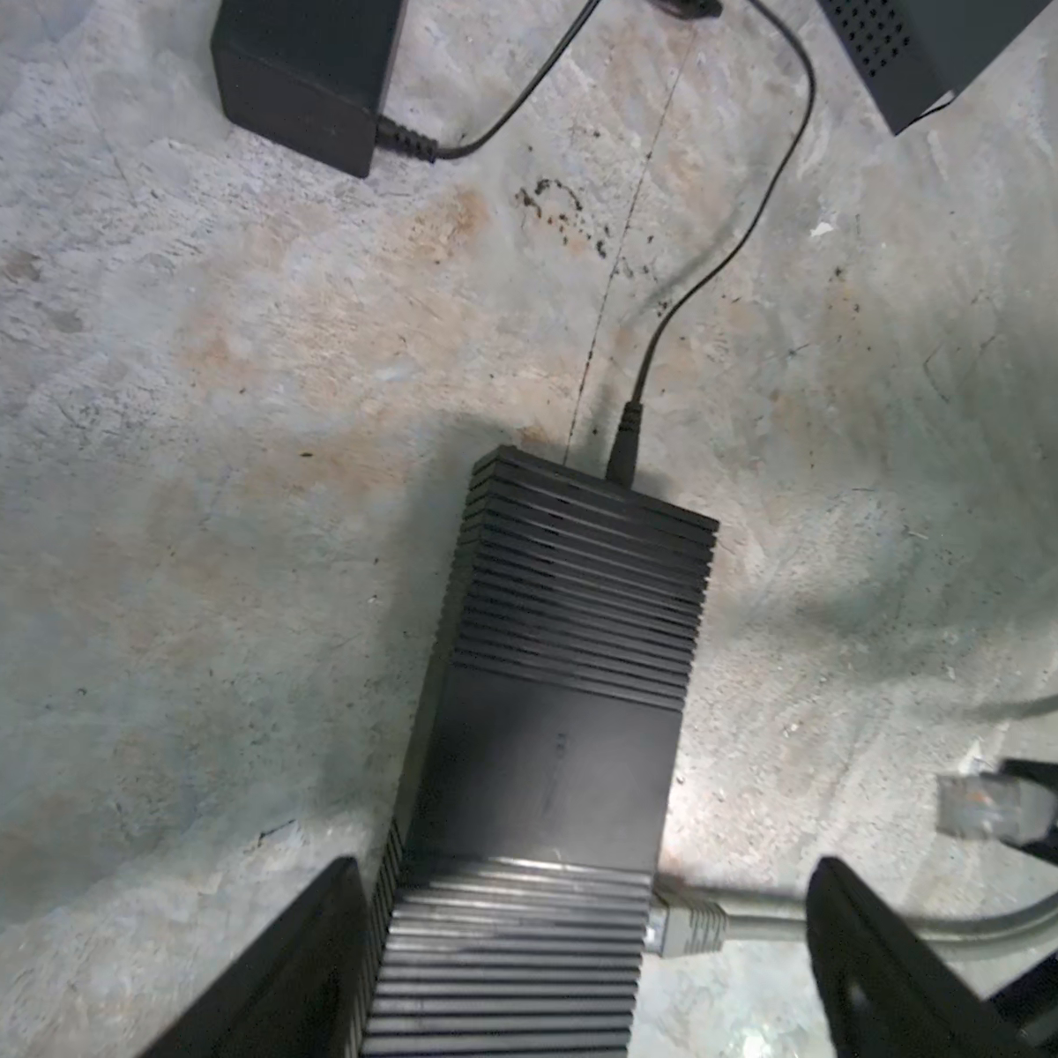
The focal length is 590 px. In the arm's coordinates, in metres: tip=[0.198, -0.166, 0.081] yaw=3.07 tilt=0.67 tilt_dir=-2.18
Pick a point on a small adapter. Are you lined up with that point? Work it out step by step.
Small adapter: at (301, 56)
Where the gripper would land if lowered straight down: (498, 794)
Gap right in the image ~ -0.047 m
Gap up in the image ~ 0.157 m
Image right, in the arm's axes = (cos(yaw), sin(yaw)) = (cos(3.07), sin(3.07)) = (-0.997, 0.072)
Image up, in the arm's axes = (-sin(yaw), cos(yaw)) = (-0.072, -0.997)
Move = gap right * image right + gap up * image up = -0.047 * (-0.997, 0.072) + 0.157 * (-0.072, -0.997) = (0.036, -0.160) m
Goal = tip + move = (0.198, -0.166) + (0.036, -0.160) = (0.234, -0.326) m
Distance to move = sqrt(0.036**2 + (-0.160)**2) = 0.164 m
Lined up (within 0.02 m)? 0.164 >= 0.02, so no
